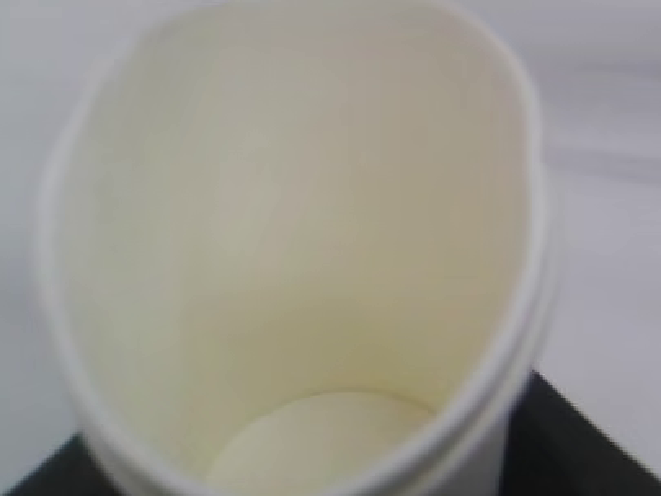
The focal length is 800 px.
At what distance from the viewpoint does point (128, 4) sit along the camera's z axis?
15.65 inches

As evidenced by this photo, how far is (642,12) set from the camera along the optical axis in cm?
39.3

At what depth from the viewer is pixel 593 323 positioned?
0.247 meters

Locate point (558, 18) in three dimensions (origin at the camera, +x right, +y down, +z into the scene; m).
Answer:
(0.111, -0.111, 0.386)

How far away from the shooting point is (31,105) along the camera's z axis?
0.325 m

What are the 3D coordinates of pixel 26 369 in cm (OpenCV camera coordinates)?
(-8.6, 3.4, 23.0)

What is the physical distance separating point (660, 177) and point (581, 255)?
0.192 ft

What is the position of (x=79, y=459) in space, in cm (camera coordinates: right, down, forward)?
(-2.8, 2.4, 9.2)

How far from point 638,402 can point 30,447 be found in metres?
0.165

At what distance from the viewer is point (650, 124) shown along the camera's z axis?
12.77 inches

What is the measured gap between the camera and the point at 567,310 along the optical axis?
250mm

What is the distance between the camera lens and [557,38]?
371 millimetres

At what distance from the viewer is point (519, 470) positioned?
0.332ft

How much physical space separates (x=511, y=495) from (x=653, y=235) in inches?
7.69

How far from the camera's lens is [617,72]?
35.2 cm

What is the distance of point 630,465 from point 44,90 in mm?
302

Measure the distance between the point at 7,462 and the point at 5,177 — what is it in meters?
0.120

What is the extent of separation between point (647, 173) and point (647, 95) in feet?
0.182
